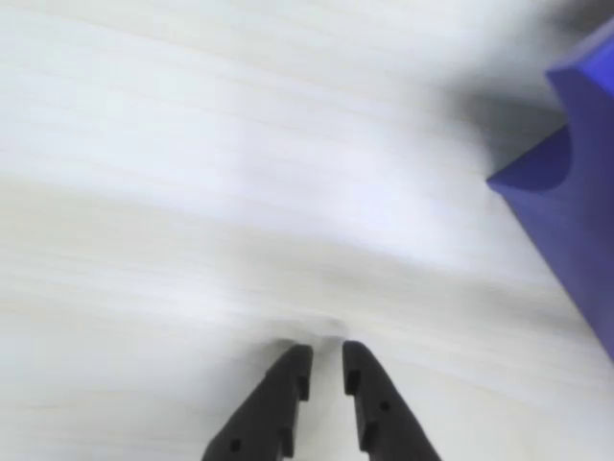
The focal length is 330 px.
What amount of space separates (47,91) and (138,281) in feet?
0.248

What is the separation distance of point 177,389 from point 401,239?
0.100 meters

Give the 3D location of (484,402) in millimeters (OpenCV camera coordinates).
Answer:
(78, 57, 127)

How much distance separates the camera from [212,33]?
12.1cm

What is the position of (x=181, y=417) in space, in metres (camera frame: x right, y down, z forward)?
(-0.036, 0.060, 0.122)

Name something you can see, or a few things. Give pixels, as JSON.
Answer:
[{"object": "box", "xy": [575, 193]}]

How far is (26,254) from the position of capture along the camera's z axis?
0.120 m

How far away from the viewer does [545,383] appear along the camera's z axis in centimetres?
12.8

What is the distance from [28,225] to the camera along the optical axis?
120 mm

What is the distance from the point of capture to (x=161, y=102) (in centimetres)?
12.1

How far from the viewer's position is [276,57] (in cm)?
12.2

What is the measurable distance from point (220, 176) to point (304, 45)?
57mm

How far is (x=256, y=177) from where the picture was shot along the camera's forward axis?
0.122 m

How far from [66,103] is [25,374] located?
0.324ft

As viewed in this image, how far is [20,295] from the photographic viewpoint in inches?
4.74
